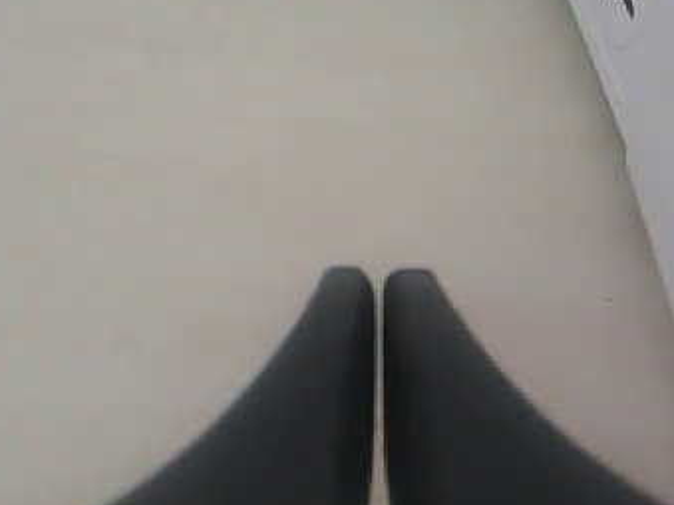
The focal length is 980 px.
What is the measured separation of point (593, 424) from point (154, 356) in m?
0.153

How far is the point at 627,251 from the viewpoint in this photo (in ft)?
1.340

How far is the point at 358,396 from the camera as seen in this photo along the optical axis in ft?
0.285

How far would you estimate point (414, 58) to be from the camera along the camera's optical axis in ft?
1.684

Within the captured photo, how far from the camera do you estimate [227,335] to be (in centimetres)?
36.3

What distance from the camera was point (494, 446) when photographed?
3.01 inches

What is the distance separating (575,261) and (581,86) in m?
0.139

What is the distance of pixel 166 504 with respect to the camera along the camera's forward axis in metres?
0.069

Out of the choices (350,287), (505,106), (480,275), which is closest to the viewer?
(350,287)

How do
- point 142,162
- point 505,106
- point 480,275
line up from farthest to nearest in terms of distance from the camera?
1. point 505,106
2. point 142,162
3. point 480,275

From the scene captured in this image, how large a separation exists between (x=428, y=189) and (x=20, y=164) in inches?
6.95

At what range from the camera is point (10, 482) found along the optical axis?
0.316 metres

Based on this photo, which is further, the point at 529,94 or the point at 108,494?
the point at 529,94

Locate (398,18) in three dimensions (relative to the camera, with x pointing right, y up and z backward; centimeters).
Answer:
(3.5, 13.3, -54.6)

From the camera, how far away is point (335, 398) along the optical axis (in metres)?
0.085

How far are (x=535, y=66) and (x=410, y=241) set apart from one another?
16.5 cm

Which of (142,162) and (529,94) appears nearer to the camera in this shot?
(142,162)

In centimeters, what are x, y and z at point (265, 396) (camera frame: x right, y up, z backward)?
(-0.6, -1.2, -8.6)

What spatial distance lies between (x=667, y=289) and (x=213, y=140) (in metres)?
0.208

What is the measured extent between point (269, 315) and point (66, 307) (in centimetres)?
7.3

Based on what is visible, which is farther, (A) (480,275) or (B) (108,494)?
(A) (480,275)

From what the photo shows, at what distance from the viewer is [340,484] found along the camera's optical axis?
72 millimetres

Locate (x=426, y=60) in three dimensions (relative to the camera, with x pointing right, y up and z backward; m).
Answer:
(0.048, 0.102, -0.512)
